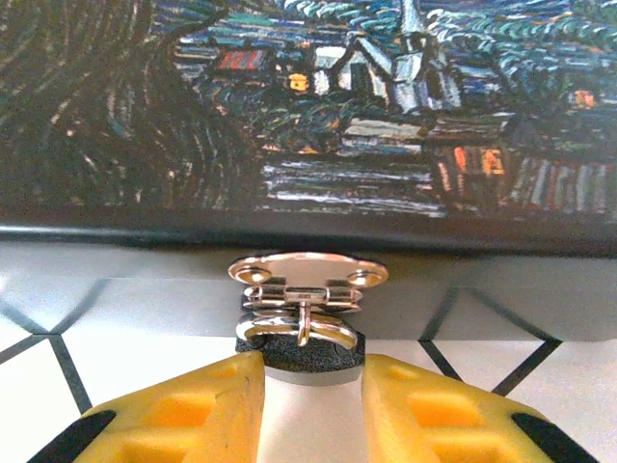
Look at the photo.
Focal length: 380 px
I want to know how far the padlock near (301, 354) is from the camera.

Approximately 104mm.

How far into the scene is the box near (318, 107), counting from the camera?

72mm from the camera.

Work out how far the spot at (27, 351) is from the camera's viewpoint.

Estimated at 120mm.

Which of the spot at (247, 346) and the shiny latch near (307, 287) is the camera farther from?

That's the spot at (247, 346).

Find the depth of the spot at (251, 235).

Depth: 62mm.

